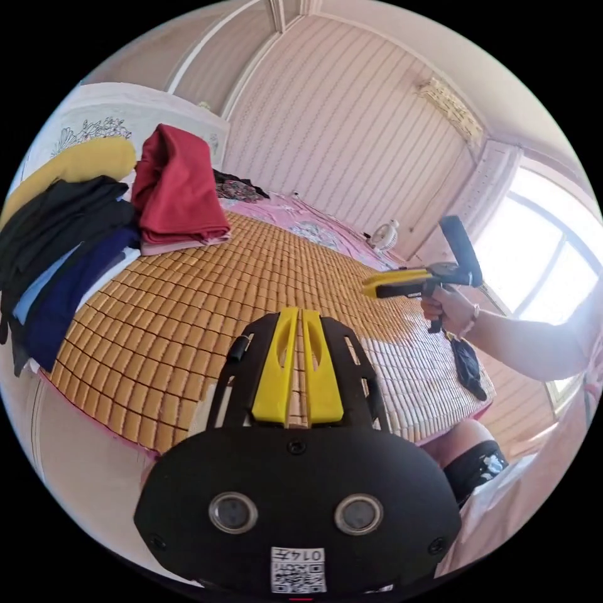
- Out of point <370, 338> and point <347, 375>, which is closer in?
= point <347, 375>
- Out of point <264, 305> and point <397, 327>, which is closer in?
= point <264, 305>
- Out of point <345, 185> and point <184, 363>, which is closer in?
= point <184, 363>
- Camera distance of point <149, 357>? Report lengths in inches. Number only.
= 7.5
